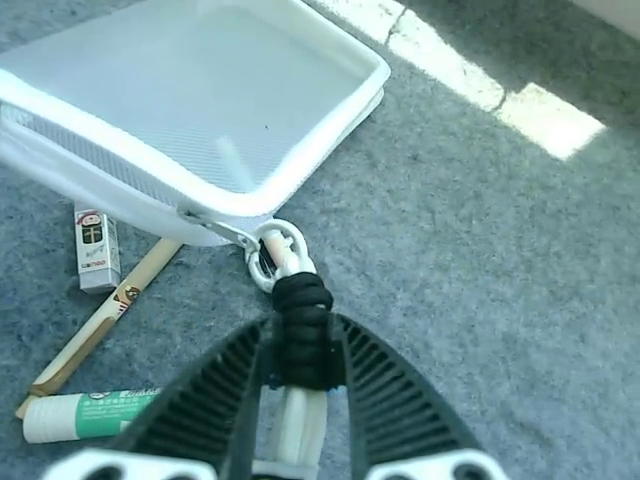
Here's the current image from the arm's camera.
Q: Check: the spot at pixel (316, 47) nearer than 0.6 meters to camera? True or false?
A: True
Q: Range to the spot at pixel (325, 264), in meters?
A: Around 0.263 meters
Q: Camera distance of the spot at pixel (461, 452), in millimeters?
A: Around 78 millimeters
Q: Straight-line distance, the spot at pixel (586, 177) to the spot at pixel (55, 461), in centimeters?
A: Around 35.5 centimeters
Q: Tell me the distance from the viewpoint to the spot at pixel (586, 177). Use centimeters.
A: Around 31.5 centimeters
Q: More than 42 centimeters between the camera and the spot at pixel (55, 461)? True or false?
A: False
